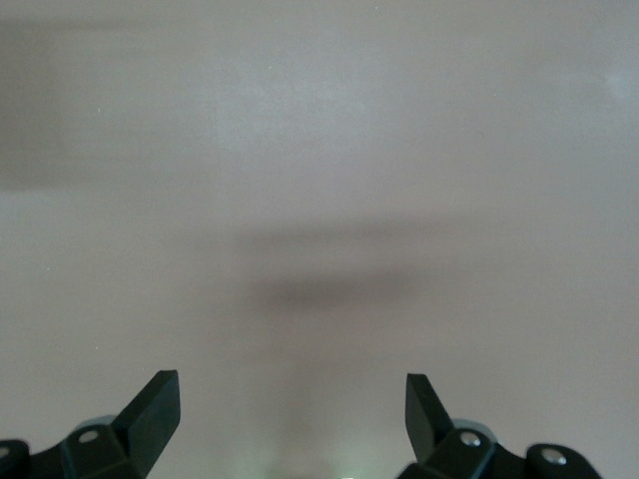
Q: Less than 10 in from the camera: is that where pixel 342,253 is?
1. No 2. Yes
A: 1
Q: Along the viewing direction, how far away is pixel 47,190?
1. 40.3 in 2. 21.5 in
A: 2
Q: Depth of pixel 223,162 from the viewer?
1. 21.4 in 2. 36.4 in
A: 1
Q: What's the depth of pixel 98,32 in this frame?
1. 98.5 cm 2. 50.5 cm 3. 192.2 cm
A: 2
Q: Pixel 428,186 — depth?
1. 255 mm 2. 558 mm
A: 2
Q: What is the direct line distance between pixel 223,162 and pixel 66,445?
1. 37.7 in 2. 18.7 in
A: 2
